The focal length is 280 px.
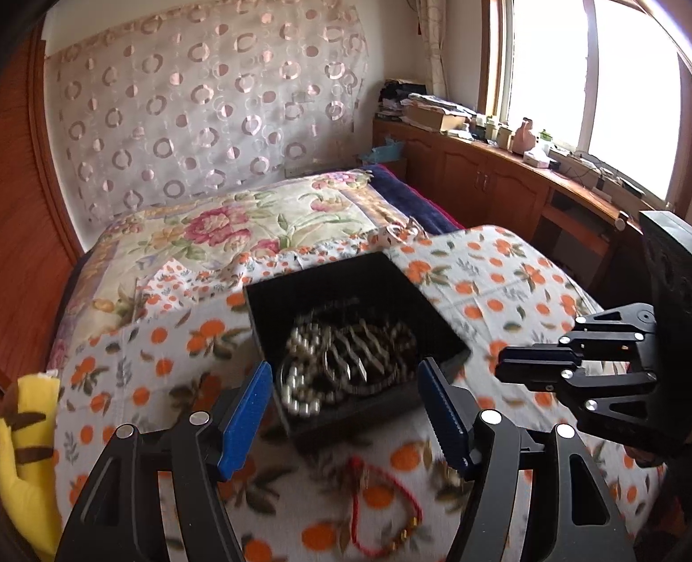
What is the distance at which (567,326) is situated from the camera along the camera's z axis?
250mm

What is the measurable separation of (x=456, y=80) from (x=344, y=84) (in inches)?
33.38

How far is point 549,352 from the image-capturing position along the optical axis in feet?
0.44

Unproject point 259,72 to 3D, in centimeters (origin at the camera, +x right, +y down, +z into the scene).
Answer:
(-58.2, -142.5, 140.4)

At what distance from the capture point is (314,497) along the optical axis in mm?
138

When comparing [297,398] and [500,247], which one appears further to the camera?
[500,247]

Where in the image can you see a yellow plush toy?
(20,445)

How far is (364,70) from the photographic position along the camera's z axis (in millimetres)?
1664

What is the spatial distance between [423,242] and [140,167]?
6.493 ft

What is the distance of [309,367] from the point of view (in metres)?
0.20

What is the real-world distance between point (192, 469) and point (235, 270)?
0.69 m

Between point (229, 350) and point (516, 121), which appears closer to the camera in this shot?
point (229, 350)

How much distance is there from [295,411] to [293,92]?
6.735ft

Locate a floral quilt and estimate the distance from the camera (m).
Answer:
[238,221], 0.984 m

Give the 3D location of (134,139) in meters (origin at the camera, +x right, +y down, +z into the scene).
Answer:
(-1.412, -0.975, 1.248)

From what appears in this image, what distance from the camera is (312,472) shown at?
0.500 ft

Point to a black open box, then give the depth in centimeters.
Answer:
[392,281], 23.8 centimeters

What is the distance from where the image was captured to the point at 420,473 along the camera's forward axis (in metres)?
0.15

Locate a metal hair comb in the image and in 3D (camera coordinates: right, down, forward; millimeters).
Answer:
(359, 346), at (11, 52, 214)

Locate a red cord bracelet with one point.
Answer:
(381, 512)

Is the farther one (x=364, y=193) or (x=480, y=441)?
(x=364, y=193)

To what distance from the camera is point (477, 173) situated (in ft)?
4.36

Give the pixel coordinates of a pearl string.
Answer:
(296,378)
